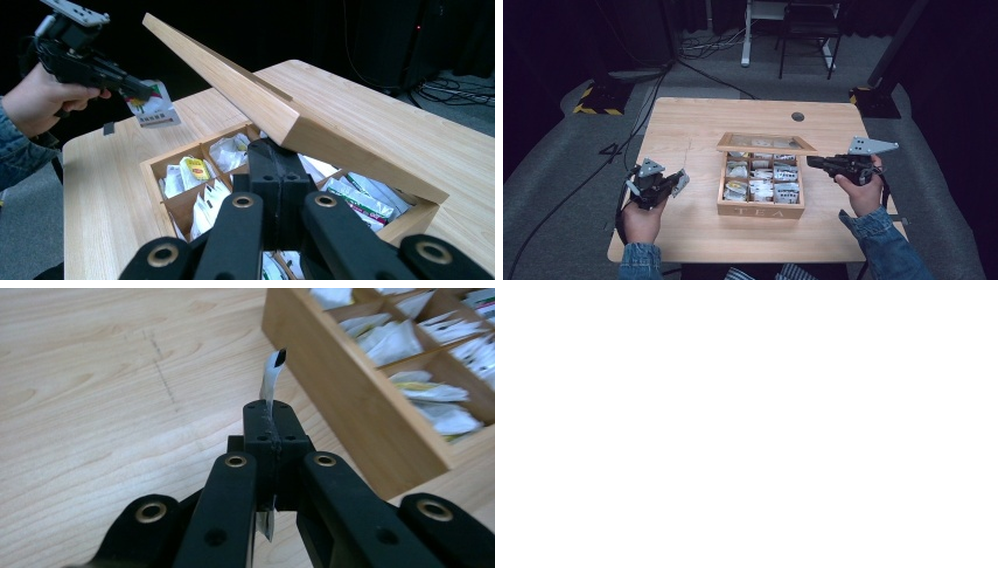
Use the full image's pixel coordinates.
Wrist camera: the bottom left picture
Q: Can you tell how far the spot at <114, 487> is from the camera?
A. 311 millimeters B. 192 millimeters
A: B
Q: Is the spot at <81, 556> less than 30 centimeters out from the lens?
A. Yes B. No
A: A
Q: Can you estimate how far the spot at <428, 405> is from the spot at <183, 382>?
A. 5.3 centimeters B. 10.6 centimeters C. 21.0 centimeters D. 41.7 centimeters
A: C
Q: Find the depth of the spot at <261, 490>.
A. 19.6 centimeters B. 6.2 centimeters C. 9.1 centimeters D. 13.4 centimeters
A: C
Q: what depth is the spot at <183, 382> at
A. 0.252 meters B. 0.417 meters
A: A
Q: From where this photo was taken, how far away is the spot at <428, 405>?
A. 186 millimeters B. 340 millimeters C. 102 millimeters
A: A
